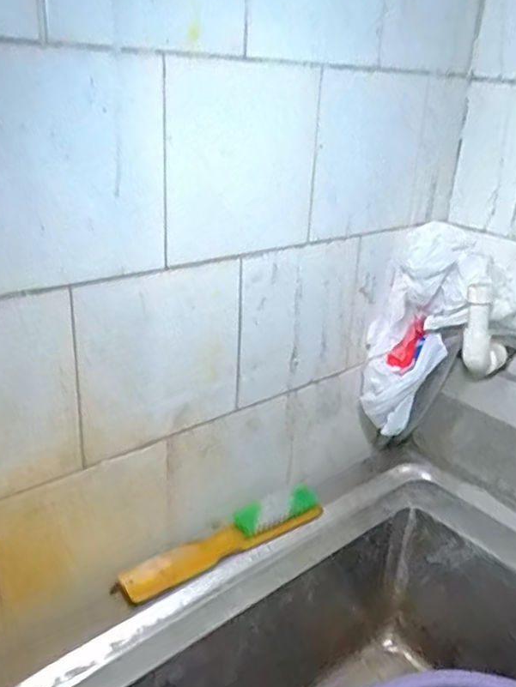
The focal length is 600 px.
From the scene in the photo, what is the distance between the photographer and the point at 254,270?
526 mm

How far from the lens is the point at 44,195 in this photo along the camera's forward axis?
39.0cm

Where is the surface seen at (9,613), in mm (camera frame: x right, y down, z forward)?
(-190, 207, 468)

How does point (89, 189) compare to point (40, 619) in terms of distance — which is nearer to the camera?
point (89, 189)

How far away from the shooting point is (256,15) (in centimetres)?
44.9

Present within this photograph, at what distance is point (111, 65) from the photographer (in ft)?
1.25

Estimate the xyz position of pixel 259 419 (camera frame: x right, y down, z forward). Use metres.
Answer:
(0.002, 0.075, 0.592)

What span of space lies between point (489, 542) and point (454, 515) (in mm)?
45

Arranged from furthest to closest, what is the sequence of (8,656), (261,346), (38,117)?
(261,346) > (8,656) > (38,117)

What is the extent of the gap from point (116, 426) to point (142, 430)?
0.97 inches

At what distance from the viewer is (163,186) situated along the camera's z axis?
44.5cm

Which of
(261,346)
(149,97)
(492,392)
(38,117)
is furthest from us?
(492,392)

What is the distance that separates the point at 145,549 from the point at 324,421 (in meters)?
0.23

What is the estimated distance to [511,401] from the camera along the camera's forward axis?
0.65 metres

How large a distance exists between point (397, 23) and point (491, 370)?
1.166 feet

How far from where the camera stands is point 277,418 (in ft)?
2.00

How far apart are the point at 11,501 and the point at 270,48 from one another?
397mm

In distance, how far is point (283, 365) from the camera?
594 mm

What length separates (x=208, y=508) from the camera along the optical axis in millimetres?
571

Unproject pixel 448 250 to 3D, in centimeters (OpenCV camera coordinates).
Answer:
(19.4, -9.5, 61.2)

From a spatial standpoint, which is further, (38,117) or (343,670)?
(343,670)

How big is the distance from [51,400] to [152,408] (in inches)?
3.52

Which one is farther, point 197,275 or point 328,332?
point 328,332
